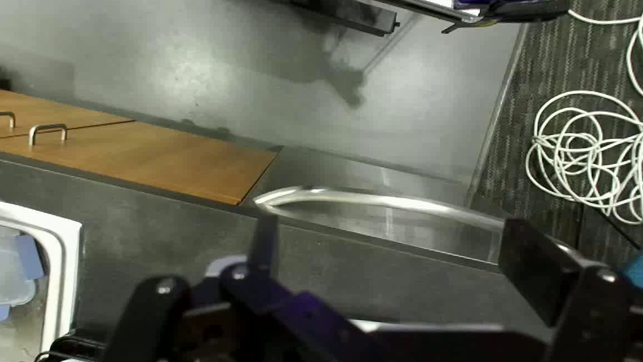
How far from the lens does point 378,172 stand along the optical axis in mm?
1301

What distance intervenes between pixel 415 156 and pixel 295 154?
1.446 ft

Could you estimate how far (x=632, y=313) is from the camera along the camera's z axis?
10.2 centimetres

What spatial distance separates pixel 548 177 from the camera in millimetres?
1430

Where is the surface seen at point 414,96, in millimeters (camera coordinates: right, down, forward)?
(317, -288, 1395)

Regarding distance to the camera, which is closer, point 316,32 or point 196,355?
point 196,355

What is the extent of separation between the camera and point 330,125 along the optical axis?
4.644ft

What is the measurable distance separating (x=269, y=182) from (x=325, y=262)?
302mm

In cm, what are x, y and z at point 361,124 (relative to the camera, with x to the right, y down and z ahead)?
(14.0, -19.7, 141.6)

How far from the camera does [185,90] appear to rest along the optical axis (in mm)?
1382

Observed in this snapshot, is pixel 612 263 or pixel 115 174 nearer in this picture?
pixel 115 174

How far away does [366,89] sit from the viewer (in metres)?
1.391

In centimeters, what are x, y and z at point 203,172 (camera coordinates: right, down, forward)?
(-24.3, -1.8, 83.6)

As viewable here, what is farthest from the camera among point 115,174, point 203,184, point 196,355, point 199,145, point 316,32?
point 316,32

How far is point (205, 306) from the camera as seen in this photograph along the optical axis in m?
0.108

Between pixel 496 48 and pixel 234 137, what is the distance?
3.038 ft

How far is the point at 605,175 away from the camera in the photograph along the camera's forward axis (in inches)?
56.04

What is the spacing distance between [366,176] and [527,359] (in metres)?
1.061

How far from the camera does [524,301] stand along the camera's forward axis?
55.6cm

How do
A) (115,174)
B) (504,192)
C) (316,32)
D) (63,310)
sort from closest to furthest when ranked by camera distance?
(63,310)
(115,174)
(316,32)
(504,192)

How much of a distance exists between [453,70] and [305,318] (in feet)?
4.652

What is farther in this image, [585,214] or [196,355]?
[585,214]

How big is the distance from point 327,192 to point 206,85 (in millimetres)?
923
